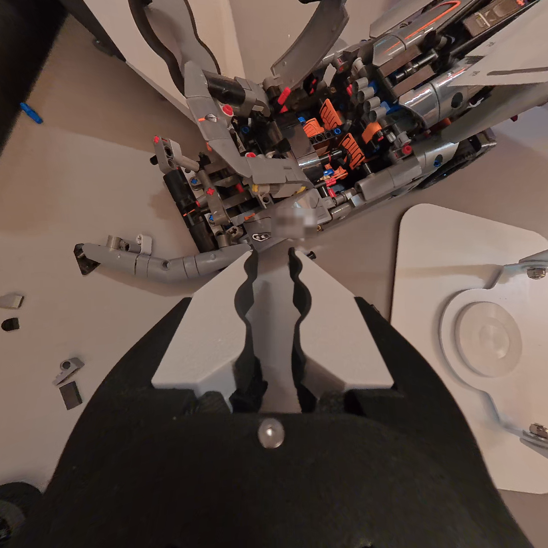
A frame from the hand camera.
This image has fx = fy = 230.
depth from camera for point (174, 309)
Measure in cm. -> 8.7 cm.
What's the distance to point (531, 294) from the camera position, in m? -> 0.213 m.
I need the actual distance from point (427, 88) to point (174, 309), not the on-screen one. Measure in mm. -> 196 mm.
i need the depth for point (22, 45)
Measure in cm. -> 17.7 cm.
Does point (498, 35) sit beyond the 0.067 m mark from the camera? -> Yes.
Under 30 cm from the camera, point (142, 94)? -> Yes.
